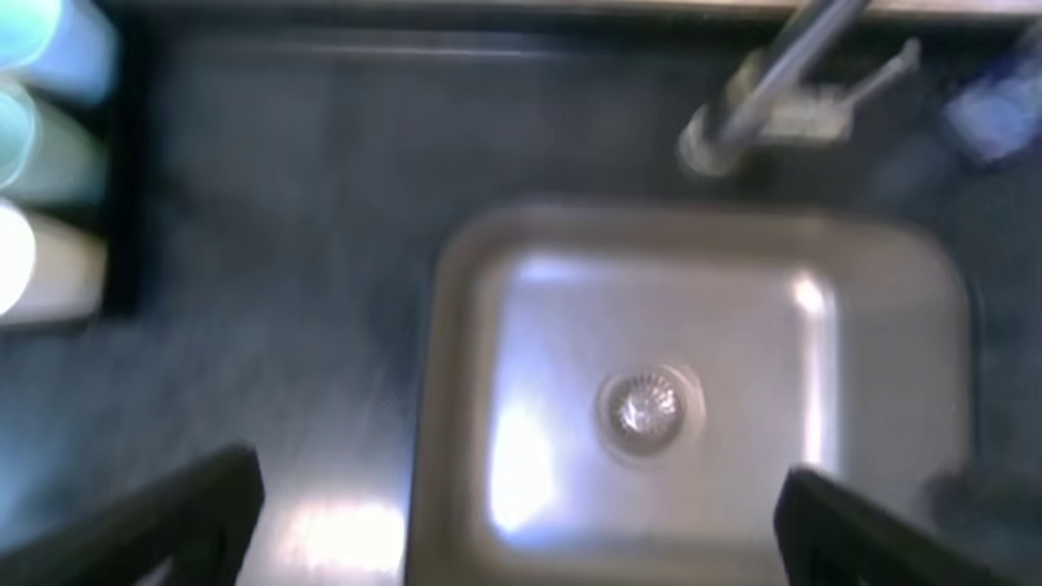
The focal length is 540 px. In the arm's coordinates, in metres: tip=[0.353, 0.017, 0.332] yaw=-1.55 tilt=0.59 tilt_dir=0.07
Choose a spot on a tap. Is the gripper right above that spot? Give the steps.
Tap: at (769, 111)
Where the gripper would land: (536, 382)
Error right in the image ≈ 0.152 m
Error up in the image ≈ 0.187 m
Image right, in the arm's axes = (cos(yaw), sin(yaw)) = (cos(-1.55), sin(-1.55)) = (0.021, -1.000)
Image up, in the arm's axes = (-sin(yaw), cos(yaw)) = (1.000, 0.021)
Move = error right * image right + error up * image up = 0.152 * (0.021, -1.000) + 0.187 * (1.000, 0.021) = (0.190, -0.148) m
Goal = tip + move = (0.353, 0.017) + (0.190, -0.148) = (0.543, -0.131) m
Length of the move = sqrt(0.190^2 + (-0.148)^2) = 0.241 m
Lined up (within 0.02 m)? 0.241 >= 0.02, so no
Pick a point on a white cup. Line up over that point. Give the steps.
White cup: at (52, 258)
Where the gripper would land: (536, 382)
Error right in the image ≈ -0.332 m
Error up in the image ≈ 0.080 m
Image right, in the arm's axes = (cos(yaw), sin(yaw)) = (cos(-1.55), sin(-1.55)) = (0.021, -1.000)
Image up, in the arm's axes = (-sin(yaw), cos(yaw)) = (1.000, 0.021)
Move = error right * image right + error up * image up = -0.332 * (0.021, -1.000) + 0.080 * (1.000, 0.021) = (0.073, 0.334) m
Goal = tip + move = (0.353, 0.017) + (0.073, 0.334) = (0.426, 0.351) m
Length of the move = sqrt(0.073^2 + 0.334^2) = 0.342 m
Already lined up (within 0.02 m)? 0.342 >= 0.02, so no
